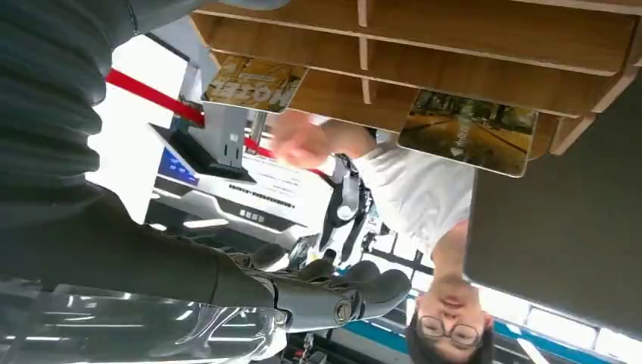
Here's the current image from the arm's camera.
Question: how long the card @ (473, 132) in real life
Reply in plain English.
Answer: The real-world length of the card @ (473, 132) comes to approximately 0.054m.

